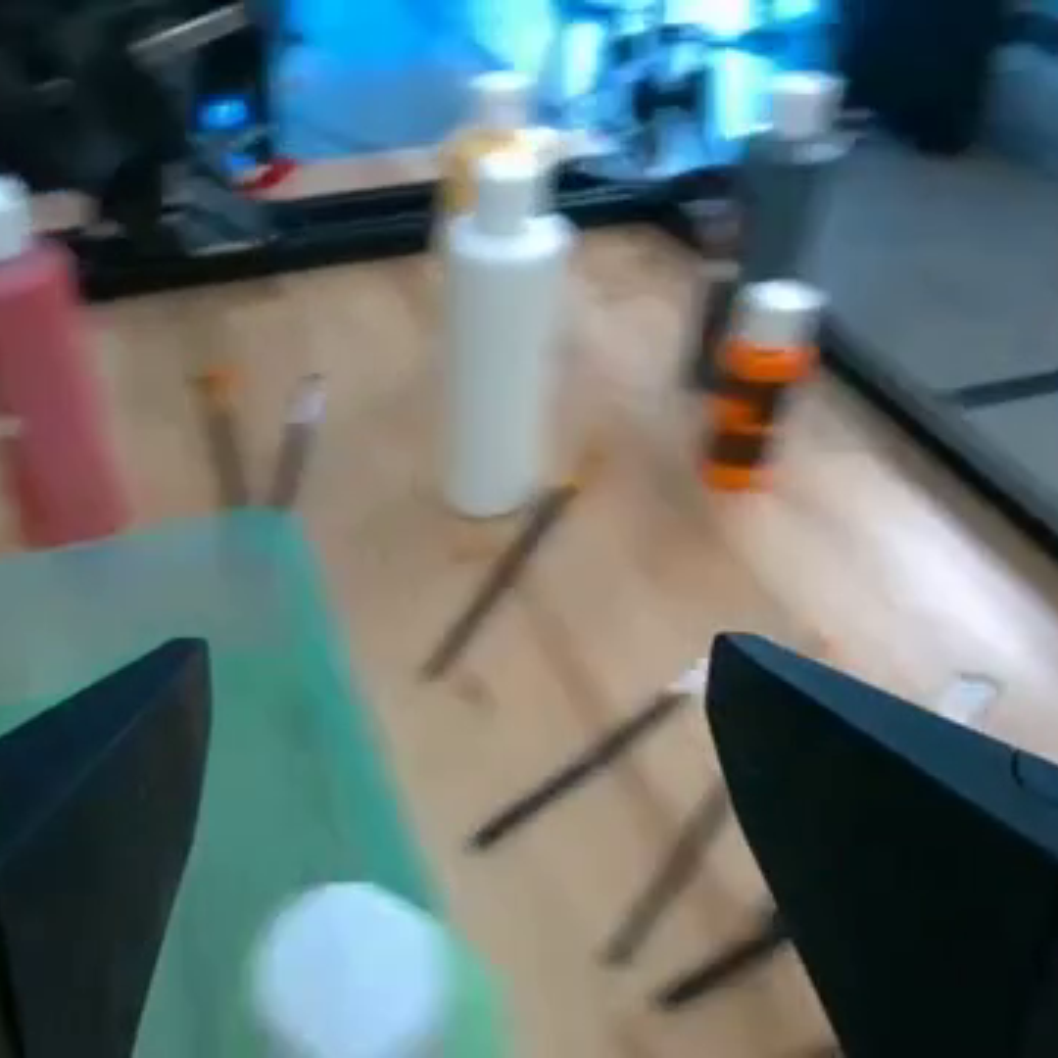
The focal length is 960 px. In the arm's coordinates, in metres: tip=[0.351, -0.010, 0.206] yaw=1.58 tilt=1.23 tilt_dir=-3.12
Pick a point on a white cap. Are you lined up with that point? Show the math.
White cap: at (354, 956)
Spot straight below the gripper: below the image
Gap right in the image ≈ -0.018 m
Gap up in the image ≈ -0.007 m, after correcting for the viewing angle (in raw pixels, the point is above the landing spot)
Image right, in the arm's axes = (cos(yaw), sin(yaw)) = (cos(1.58), sin(1.58)) = (-0.009, 1.000)
Image up, in the arm's axes = (-sin(yaw), cos(yaw)) = (-1.000, -0.009)
Move = gap right * image right + gap up * image up = -0.018 * (-0.009, 1.000) + (-0.007) * (-1.000, -0.009) = (0.007, -0.018) m
Target = tip + move = (0.351, -0.010) + (0.007, -0.018) = (0.358, -0.028) m
Length of the move = sqrt(0.007^2 + (-0.018)^2) = 0.019 m
Lined up (within 0.02 m)? 0.019 < 0.02, so yes
